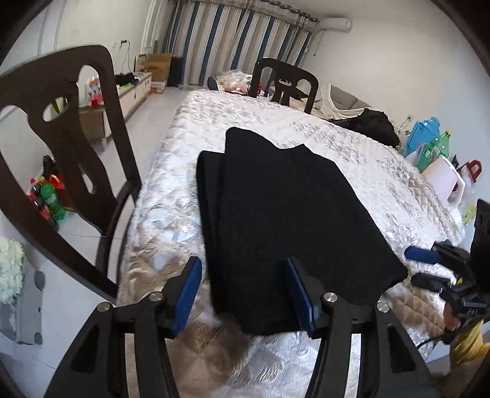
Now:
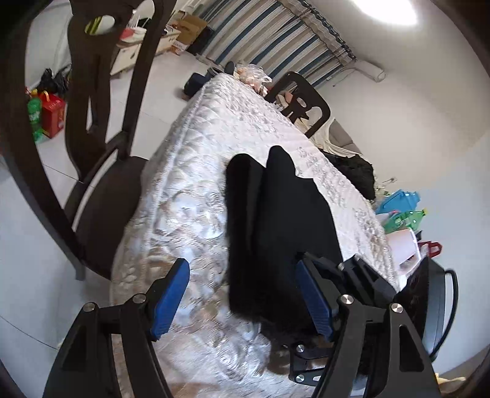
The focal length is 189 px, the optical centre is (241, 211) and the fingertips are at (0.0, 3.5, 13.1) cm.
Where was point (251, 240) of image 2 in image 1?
[216, 231]
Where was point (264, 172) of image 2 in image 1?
[222, 159]
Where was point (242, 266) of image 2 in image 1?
[215, 258]
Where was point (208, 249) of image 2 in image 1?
[182, 251]
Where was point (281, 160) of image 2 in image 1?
[240, 140]
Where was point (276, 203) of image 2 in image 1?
[237, 184]
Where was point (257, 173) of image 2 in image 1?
[214, 163]
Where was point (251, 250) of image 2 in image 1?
[215, 242]
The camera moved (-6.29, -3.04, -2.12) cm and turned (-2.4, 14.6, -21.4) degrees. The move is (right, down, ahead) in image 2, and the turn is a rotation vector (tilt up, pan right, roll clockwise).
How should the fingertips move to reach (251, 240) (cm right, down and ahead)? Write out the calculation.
In image 1: (216, 231)
Lens distortion: small
Without the rotation = (216, 231) rotated by (2.4, -14.6, 21.4) degrees = (161, 204)
Parallax in x = 161 - 251 = -90 px
Pixels from centre = 161 - 241 = -80 px
Depth = (focal length * move right - pixels from centre * move ahead) / parallax = (189 * (-6.29) - (-80) * (-2.12)) / (-90) = (-1188.81 - 169.6) / (-90) = -1358.41 / (-90) = 15.1 cm
Right of the camera = (x - centre x) * depth / focal length = (251 - 241) * 15.1 / 189 = 0.8 cm
Down from the camera = (y - centre y) * depth / focal length = (240 - 211) * 15.1 / 189 = 2.3 cm
Offset = (right, down, depth) - fingertips = (0.8, 2.3, 15.1) - (0.0, 3.5, 13.1) = (0.8, -1.2, 2.0) cm
Between the fingers? no
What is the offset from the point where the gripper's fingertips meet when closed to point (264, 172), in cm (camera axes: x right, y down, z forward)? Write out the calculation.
In image 1: (222, 159)
Lens distortion: small
Without the rotation = (222, 159) rotated by (2.4, -14.6, 21.4) degrees = (195, 135)
Parallax in x = 195 - 264 = -69 px
Pixels from centre = 195 - 241 = -46 px
Depth = (focal length * move right - pixels from centre * move ahead) / parallax = (189 * (-6.29) - (-46) * (-2.12)) / (-69) = (-1188.81 - 97.52) / (-69) = -1286.33 / (-69) = 18.6 cm
Right of the camera = (x - centre x) * depth / focal length = (264 - 241) * 18.6 / 189 = 2.3 cm
Down from the camera = (y - centre y) * depth / focal length = (172 - 211) * 18.6 / 189 = -3.8 cm
Offset = (right, down, depth) - fingertips = (2.3, -3.8, 18.6) - (0.0, 3.5, 13.1) = (2.3, -7.3, 5.5) cm
Between the fingers? no
